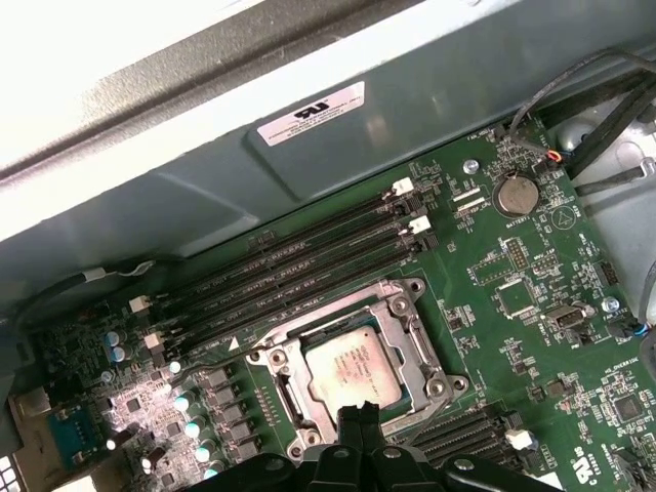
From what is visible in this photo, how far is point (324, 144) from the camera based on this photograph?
13.9 centimetres

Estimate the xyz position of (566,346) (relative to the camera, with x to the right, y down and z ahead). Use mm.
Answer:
(124, 49, 208)

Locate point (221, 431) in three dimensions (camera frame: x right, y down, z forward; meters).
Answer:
(-0.057, 0.097, 0.219)

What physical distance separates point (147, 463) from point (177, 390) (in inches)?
1.54

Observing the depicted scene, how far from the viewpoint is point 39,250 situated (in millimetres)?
134

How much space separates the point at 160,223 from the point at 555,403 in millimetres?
210

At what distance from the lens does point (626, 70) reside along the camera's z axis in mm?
218

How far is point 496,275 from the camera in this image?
21.1 cm

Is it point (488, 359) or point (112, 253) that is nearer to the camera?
point (112, 253)

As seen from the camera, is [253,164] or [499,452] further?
[499,452]

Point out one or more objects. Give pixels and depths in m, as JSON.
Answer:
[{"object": "cpu cover", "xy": [419, 350], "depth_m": 0.207}, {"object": "round coin battery", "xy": [516, 191], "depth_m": 0.207}]

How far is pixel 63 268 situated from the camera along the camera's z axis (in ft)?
0.526

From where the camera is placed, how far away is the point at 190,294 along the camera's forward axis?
22.2cm

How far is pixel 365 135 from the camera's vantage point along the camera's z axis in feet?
0.491

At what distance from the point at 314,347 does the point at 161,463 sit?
10.9 cm

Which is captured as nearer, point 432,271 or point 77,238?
point 77,238

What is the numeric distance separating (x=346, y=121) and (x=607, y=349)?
0.184m

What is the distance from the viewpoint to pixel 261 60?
0.071m
